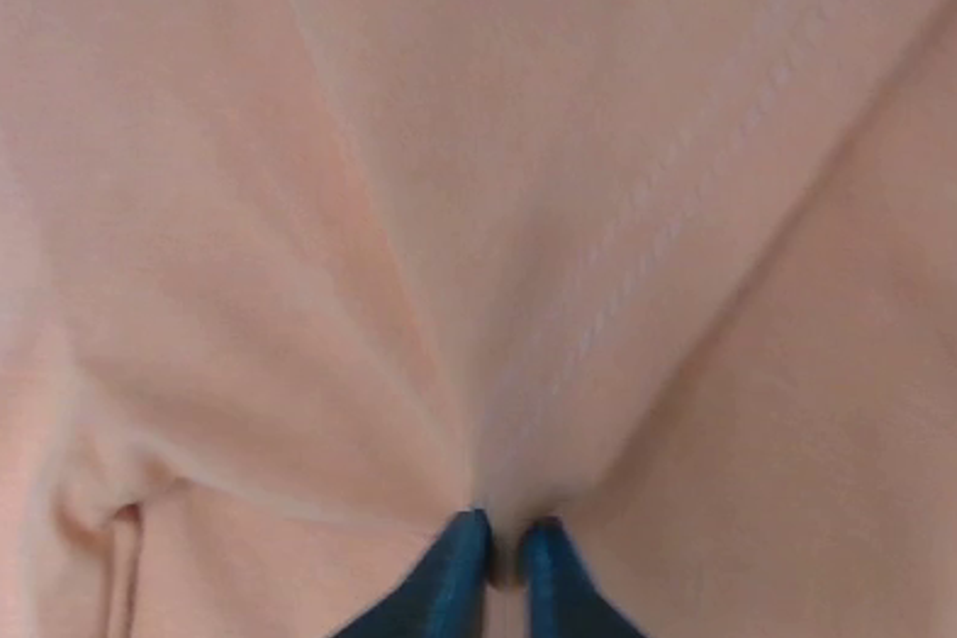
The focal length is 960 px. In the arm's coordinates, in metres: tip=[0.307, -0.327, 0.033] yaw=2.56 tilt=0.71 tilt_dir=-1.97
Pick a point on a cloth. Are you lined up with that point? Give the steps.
Cloth: at (799, 208)
Where the gripper would land, going straight down: (522, 515)
Offset right in the picture ≈ 0.044 m
Offset up in the picture ≈ 0.050 m
Picture right, in the arm's axes = (cos(yaw), sin(yaw)) = (cos(2.56), sin(2.56)) = (-0.836, 0.549)
Picture up, in the arm's axes = (-sin(yaw), cos(yaw)) = (-0.549, -0.836)
Move = offset right × picture right + offset up × picture up = 0.044 × (-0.836, 0.549) + 0.050 × (-0.549, -0.836) = (-0.064, -0.018) m
Goal = tip + move = (0.307, -0.327) + (-0.064, -0.018) = (0.243, -0.345) m
Distance to move = √((-0.064)² + (-0.018)²) = 0.066 m
Lined up (within 0.02 m)? 0.066 ≥ 0.02, so no
